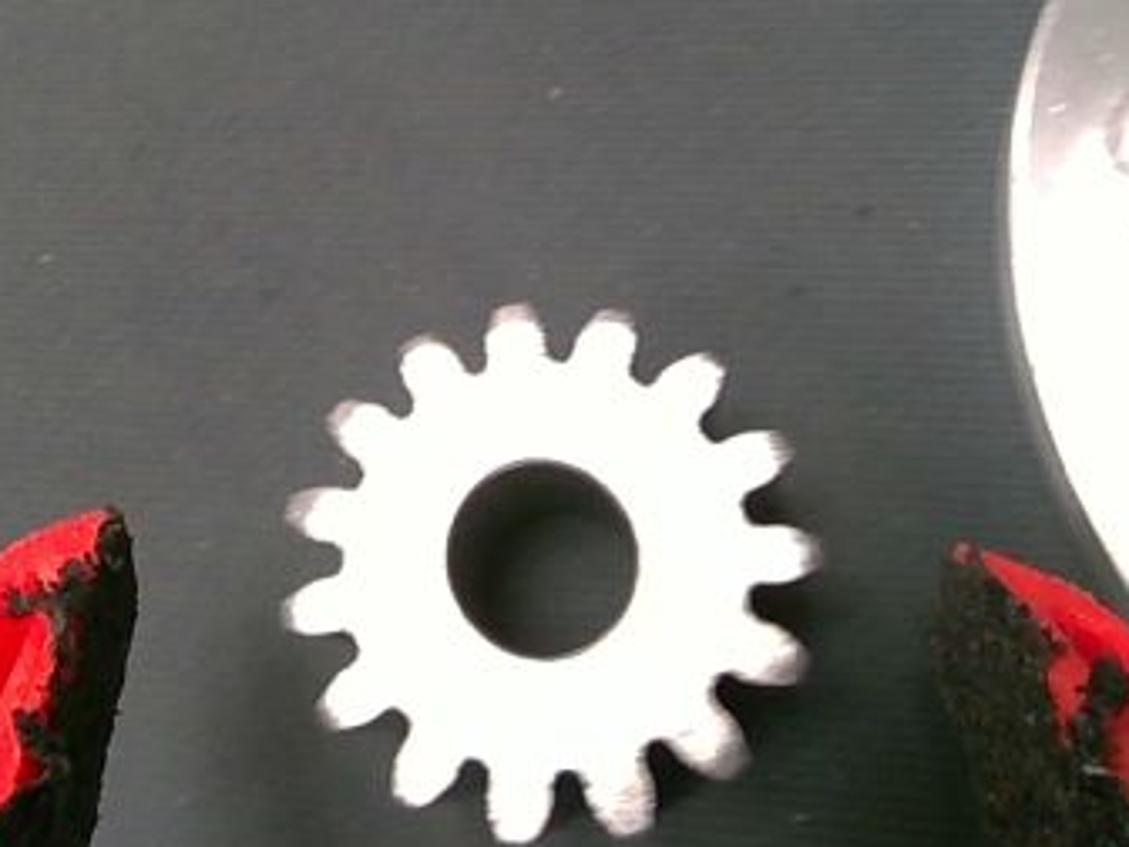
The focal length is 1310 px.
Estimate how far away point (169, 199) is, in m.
0.14
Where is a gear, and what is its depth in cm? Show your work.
Pixel: (539, 720)
Edge pixels: (542, 829), (558, 362)
Size in pixels = √((558 − 542)² + (829 − 362)²) = 467 px
Actual size ≈ 3.5 cm
Depth = focal length × actual size / size in pixels = 1310 × 3.5 / 467 = 9.8 cm
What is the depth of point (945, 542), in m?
0.12
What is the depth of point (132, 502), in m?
0.14
